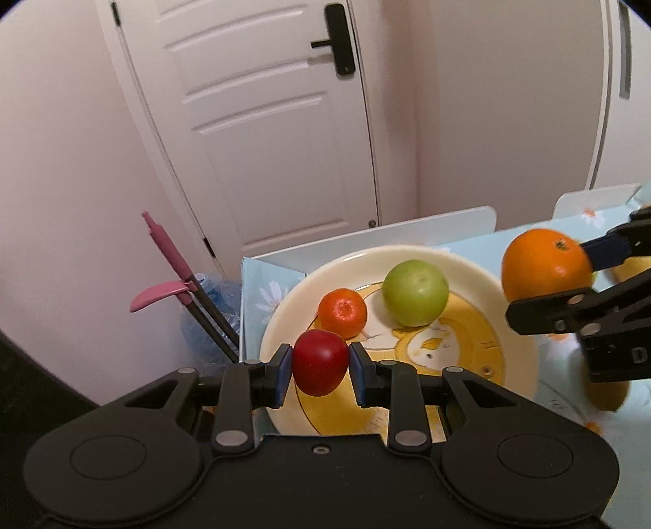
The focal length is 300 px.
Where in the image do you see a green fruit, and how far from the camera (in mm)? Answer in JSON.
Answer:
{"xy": [415, 293], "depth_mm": 210}

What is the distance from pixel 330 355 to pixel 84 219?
0.754m

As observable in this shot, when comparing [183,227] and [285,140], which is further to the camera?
[183,227]

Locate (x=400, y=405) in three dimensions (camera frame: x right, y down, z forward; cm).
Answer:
(2.1, 3.3, 7.6)

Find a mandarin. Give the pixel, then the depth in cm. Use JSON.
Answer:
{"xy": [343, 312], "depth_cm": 22.7}

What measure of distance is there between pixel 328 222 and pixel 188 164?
0.636 metres

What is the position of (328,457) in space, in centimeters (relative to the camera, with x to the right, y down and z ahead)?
(0.1, 3.7, 5.6)

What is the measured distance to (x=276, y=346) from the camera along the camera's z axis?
0.727ft

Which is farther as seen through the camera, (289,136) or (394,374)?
(289,136)

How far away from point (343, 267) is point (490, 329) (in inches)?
5.39

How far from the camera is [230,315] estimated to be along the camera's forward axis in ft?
2.566

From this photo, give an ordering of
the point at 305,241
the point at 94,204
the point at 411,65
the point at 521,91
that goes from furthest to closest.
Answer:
the point at 305,241
the point at 411,65
the point at 94,204
the point at 521,91

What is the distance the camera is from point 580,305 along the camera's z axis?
8.7 cm

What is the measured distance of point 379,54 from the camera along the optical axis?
82.2 cm

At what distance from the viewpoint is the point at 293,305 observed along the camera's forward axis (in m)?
0.245

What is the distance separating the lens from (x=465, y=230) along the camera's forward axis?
29.5 cm

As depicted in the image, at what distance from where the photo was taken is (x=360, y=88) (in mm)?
908

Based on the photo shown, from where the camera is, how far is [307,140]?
102.6 cm

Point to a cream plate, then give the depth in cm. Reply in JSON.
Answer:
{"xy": [480, 319], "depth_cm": 22.5}

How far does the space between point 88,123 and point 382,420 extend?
95.9cm
